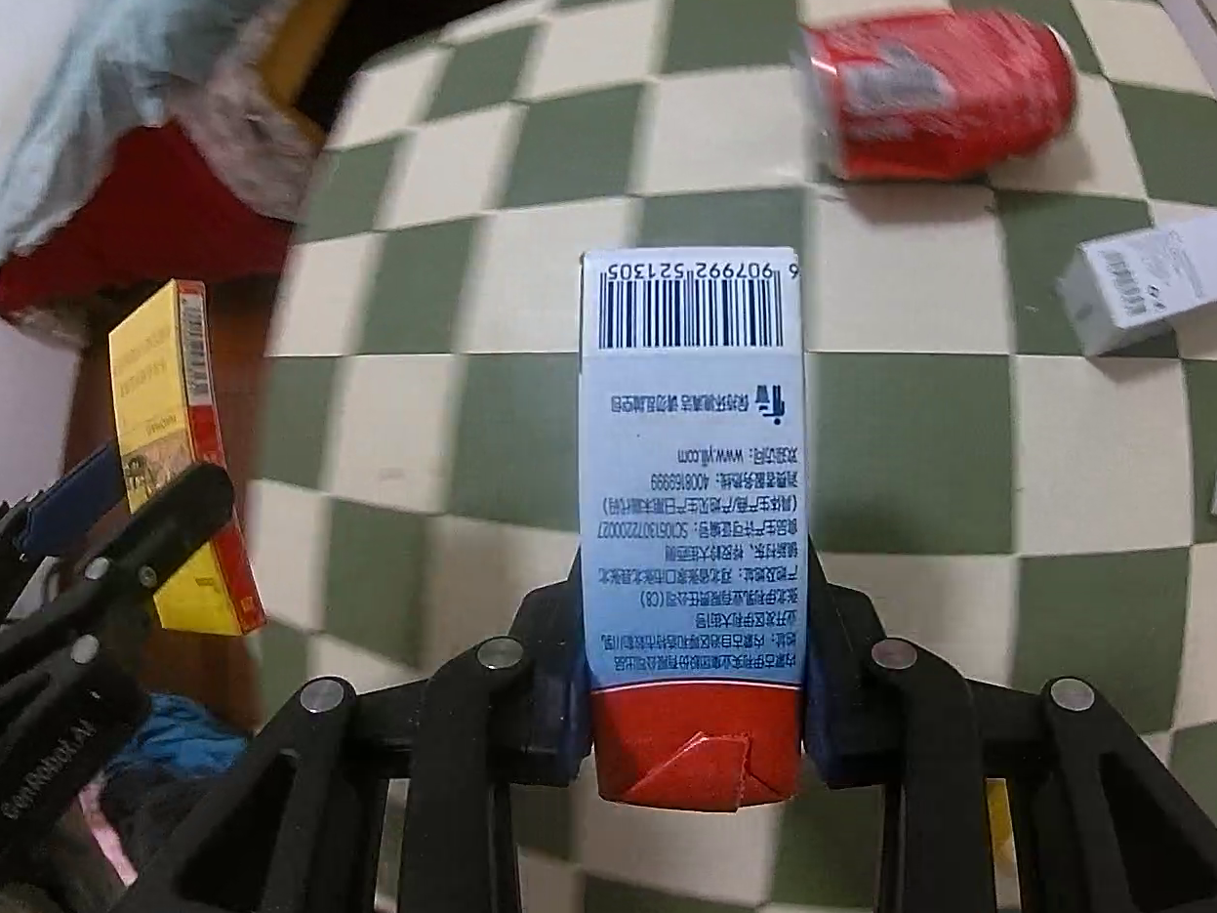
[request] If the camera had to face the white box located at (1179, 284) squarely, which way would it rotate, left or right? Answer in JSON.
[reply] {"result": "right"}
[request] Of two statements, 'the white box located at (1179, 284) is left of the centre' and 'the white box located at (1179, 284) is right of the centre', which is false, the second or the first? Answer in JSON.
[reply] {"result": "the first"}
